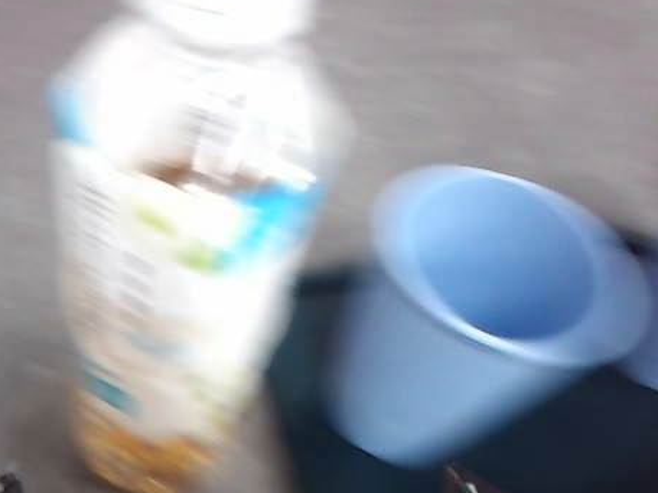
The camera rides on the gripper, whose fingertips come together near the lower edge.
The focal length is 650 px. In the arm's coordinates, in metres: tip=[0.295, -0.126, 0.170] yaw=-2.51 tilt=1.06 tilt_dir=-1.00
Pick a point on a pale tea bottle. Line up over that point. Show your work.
Pale tea bottle: at (182, 261)
Going straight down, the gripper lands: below the picture
Error right in the picture ~ -0.014 m
Error up in the picture ~ 0.051 m
Picture right, in the arm's axes = (cos(yaw), sin(yaw)) = (cos(-2.51), sin(-2.51)) = (-0.807, -0.590)
Picture up, in the arm's axes = (-sin(yaw), cos(yaw)) = (0.590, -0.807)
Move = error right * picture right + error up * picture up = -0.014 * (-0.807, -0.590) + 0.051 * (0.590, -0.807) = (0.041, -0.033) m
New position = tip + move = (0.295, -0.126) + (0.041, -0.033) = (0.336, -0.159) m
Distance to move = sqrt(0.041**2 + (-0.033)**2) = 0.053 m
Lined up before the move (within 0.02 m)? 0.053 >= 0.02, so no
